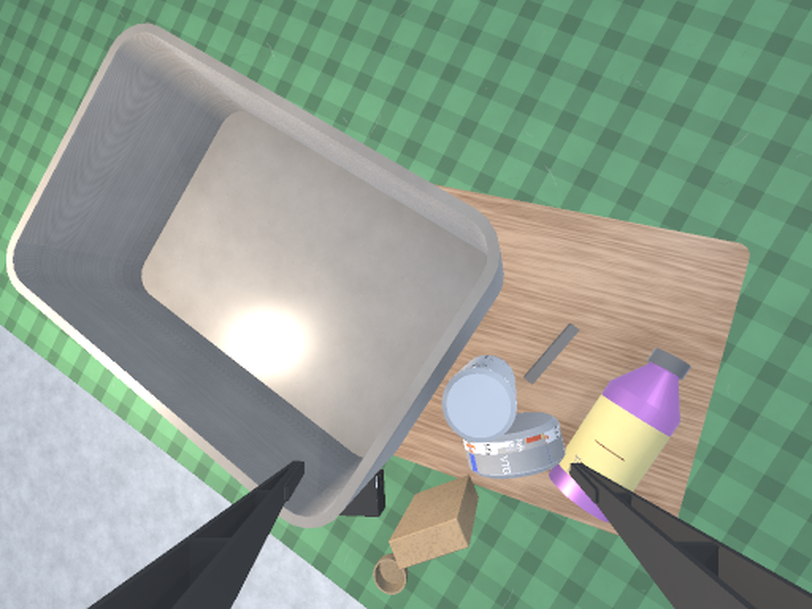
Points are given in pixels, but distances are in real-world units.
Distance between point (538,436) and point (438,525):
106 millimeters
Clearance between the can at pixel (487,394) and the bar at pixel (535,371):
8 millimeters
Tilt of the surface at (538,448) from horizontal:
30°
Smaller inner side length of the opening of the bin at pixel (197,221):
249 millimeters
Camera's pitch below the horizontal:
76°
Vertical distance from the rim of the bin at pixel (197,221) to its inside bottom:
141 millimeters
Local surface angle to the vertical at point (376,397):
90°
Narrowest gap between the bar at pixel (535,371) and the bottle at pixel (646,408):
47 millimeters
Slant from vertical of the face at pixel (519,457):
83°
